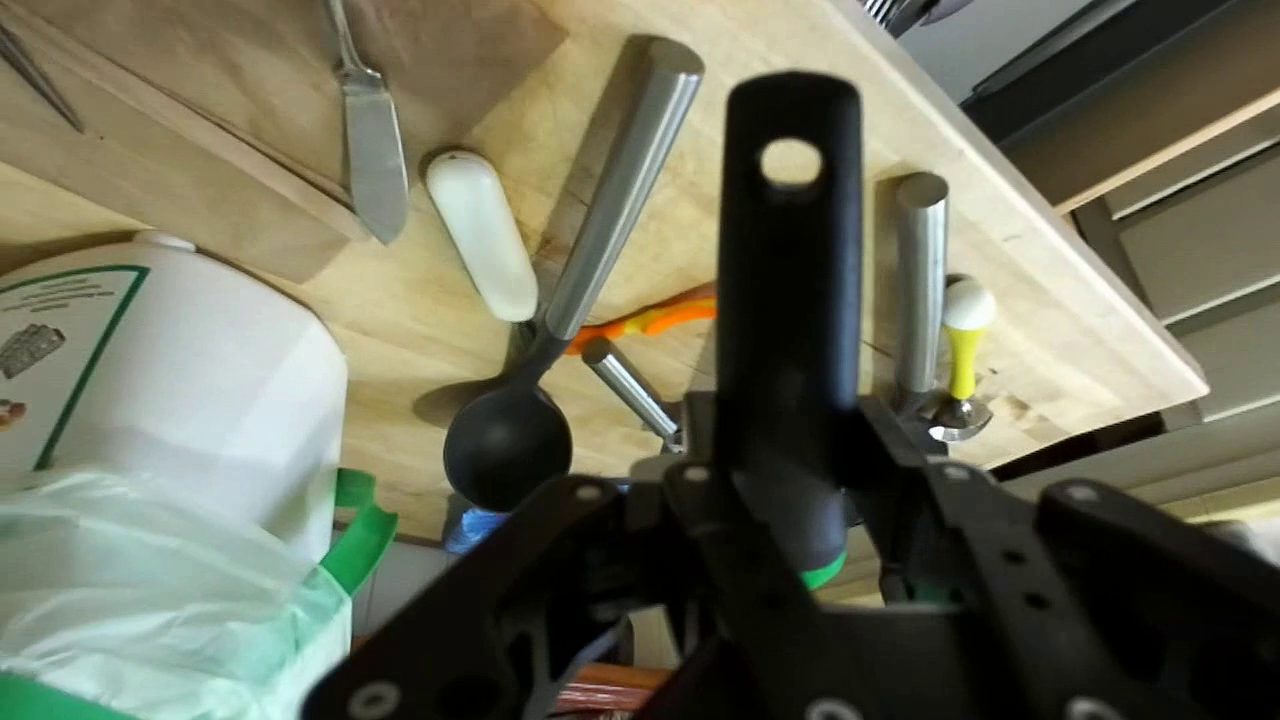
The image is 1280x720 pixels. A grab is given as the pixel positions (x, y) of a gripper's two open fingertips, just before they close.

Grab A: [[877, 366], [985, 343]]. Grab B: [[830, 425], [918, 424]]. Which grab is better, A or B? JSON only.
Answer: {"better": "A", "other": "misses"}

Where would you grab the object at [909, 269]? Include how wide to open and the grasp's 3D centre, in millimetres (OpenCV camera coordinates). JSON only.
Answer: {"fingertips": [[872, 336], [1000, 309]], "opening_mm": 68, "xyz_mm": [163, -22, 412]}

